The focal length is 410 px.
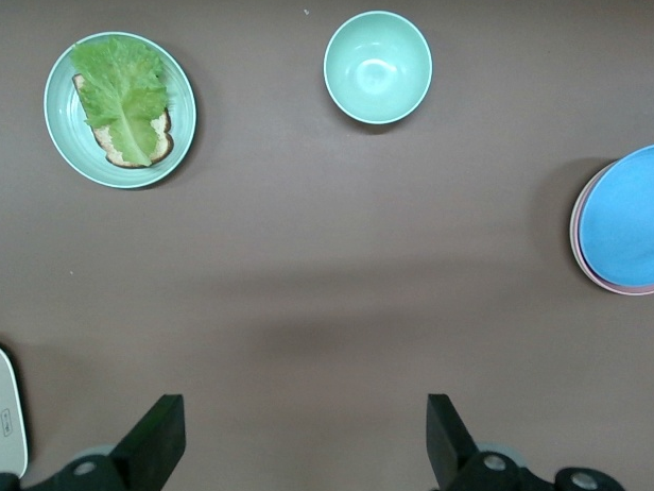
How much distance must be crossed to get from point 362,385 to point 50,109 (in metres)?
0.580

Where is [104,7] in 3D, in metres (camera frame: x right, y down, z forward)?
(-0.297, -0.317, 0.550)

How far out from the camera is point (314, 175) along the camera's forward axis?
0.578 m

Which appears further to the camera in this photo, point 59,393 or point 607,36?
point 59,393

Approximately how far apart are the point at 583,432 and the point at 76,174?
2.775 ft

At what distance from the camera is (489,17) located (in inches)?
21.62

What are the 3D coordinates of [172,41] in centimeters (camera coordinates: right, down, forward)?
(-20.8, -27.4, 55.5)

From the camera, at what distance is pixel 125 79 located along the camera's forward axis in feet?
1.751

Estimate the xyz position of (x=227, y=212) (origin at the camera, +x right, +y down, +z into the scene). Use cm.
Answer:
(-14.0, -4.7, 58.4)

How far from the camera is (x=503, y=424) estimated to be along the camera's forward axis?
0.625 m

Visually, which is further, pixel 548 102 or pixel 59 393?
pixel 59 393

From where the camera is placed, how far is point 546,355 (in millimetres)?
611

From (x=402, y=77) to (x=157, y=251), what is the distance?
41.8 centimetres

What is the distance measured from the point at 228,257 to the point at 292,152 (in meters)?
0.174

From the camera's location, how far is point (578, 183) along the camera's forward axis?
1.896 ft

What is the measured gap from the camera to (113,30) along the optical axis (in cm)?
55.4

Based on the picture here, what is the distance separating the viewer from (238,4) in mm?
549

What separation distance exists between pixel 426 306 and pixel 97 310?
483 mm

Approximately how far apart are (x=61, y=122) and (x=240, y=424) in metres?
0.499

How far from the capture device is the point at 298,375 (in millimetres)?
615

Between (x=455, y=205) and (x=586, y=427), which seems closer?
(x=455, y=205)
